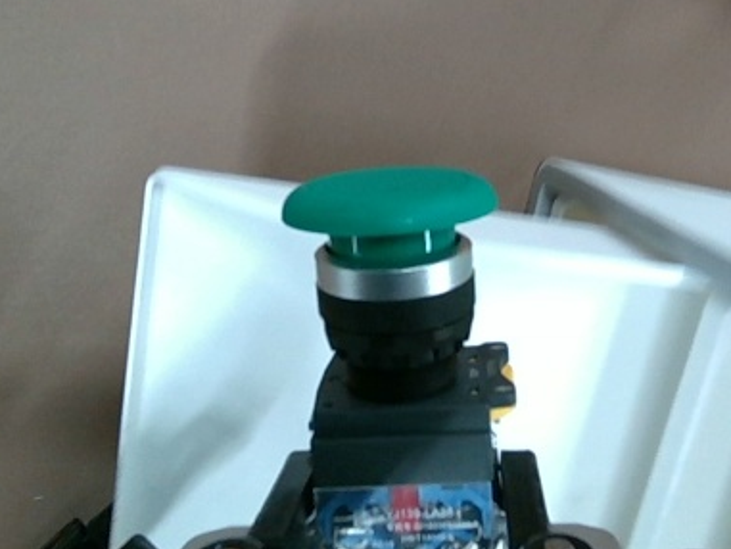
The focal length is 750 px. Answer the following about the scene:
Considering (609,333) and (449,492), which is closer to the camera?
(449,492)

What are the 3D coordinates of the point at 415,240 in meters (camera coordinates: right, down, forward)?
(0.009, -0.006, 0.133)

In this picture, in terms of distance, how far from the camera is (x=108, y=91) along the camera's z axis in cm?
32.3

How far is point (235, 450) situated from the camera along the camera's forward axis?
0.987 ft

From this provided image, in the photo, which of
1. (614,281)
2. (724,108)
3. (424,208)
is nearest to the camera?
(424,208)

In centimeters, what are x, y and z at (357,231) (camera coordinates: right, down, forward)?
(-0.1, -0.8, 13.1)

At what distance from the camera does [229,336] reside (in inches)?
11.10

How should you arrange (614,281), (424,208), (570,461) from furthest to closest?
(570,461), (614,281), (424,208)

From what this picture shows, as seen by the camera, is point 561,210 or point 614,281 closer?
point 614,281

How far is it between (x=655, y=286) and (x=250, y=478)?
0.571ft

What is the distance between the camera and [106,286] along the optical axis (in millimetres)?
356

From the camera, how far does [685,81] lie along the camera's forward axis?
0.352 metres

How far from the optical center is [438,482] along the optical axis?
0.138 meters

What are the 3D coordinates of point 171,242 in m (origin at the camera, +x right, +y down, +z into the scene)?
(-0.065, -0.011, 0.264)

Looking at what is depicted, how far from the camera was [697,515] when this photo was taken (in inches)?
9.66

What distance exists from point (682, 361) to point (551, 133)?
147 mm

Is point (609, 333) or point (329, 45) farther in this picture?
point (329, 45)

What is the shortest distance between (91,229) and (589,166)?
0.237 meters

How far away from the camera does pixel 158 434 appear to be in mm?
291

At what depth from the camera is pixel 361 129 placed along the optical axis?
1.123ft

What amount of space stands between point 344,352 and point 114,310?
0.245m

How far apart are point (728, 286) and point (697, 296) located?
19 millimetres

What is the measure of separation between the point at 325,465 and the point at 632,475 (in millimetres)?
196
